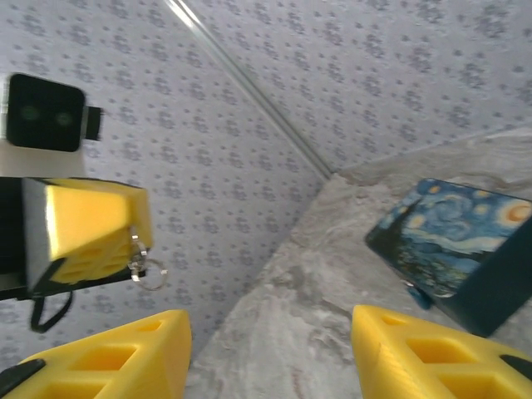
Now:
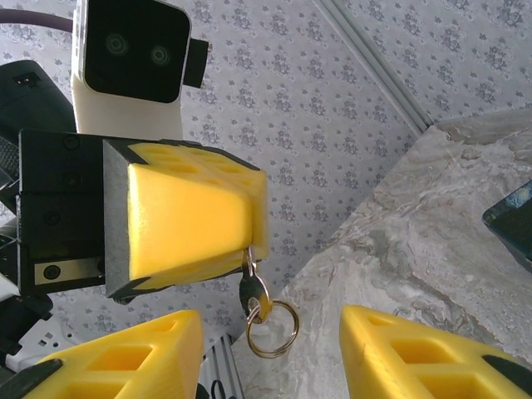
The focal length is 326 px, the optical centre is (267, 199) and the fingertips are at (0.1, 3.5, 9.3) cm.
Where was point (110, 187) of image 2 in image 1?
[30, 208]
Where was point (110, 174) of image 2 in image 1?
[30, 199]
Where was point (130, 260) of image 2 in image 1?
[50, 247]
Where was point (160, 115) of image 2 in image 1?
[68, 162]
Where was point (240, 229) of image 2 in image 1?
[123, 216]
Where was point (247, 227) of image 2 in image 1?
[128, 214]
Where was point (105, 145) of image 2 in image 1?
[25, 180]
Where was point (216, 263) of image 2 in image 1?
[113, 247]
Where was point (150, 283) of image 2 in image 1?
[65, 271]
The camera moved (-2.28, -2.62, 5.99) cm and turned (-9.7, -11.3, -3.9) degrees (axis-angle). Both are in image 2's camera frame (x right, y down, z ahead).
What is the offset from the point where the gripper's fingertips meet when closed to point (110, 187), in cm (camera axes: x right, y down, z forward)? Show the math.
Same point in image 1: (30, 208)
Lens distortion: small
Corrected for the turn = (30, 208) rotated by (9.7, 11.3, 3.9) degrees = (116, 142)
Shift in y = 142 - 187 = -45 px
Pixels from centre = 142 - 199 = -57 px
Depth = (focal length * move down - pixels from centre * move ahead) / shift = (326 * (-2.62) - (-57) * 5.99) / (-45) = (-854.12 - (-341.43)) / (-45) = -512.69 / (-45) = 11.4 cm
Right of the camera = (x - centre x) * depth / focal length = (110 - 267) * 11.4 / 326 = -5.5 cm
Down from the camera = (y - centre y) * depth / focal length = (187 - 199) * 11.4 / 326 = -0.4 cm
From the fingertips = (right, down, depth) - fingertips = (-5.5, -0.4, 11.4) - (0.1, 3.5, 9.3) = (-5.6, -3.9, 2.1) cm
Would closing now pinch that exact spot? no
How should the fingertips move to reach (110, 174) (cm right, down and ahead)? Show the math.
Same point in image 1: (30, 199)
Lens distortion: small
Corrected for the turn = (30, 199) rotated by (9.7, 11.3, 3.9) degrees = (116, 134)
Shift in y = 134 - 174 = -40 px
Pixels from centre = 134 - 199 = -65 px
Depth = (focal length * move down - pixels from centre * move ahead) / shift = (326 * (-2.62) - (-65) * 5.99) / (-40) = (-854.12 - (-389.35)) / (-40) = -464.77 / (-40) = 11.6 cm
Right of the camera = (x - centre x) * depth / focal length = (110 - 267) * 11.6 / 326 = -5.6 cm
Down from the camera = (y - centre y) * depth / focal length = (174 - 199) * 11.6 / 326 = -0.9 cm
From the fingertips = (right, down, depth) - fingertips = (-5.6, -0.9, 11.6) - (0.1, 3.5, 9.3) = (-5.7, -4.4, 2.3) cm
Would closing now pinch that exact spot? no
